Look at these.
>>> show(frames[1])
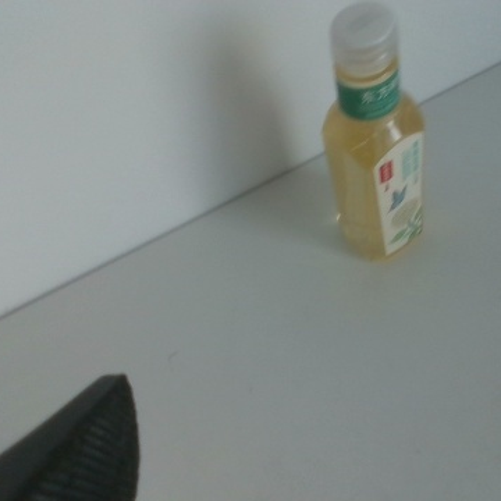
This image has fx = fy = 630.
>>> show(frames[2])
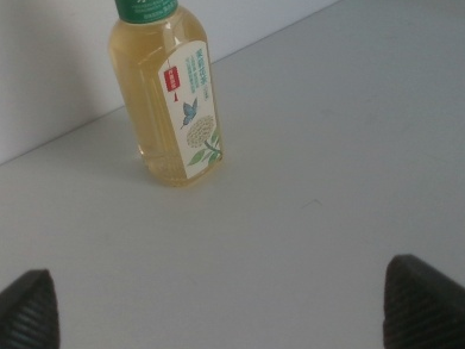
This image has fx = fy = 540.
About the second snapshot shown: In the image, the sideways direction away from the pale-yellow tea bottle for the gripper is right.
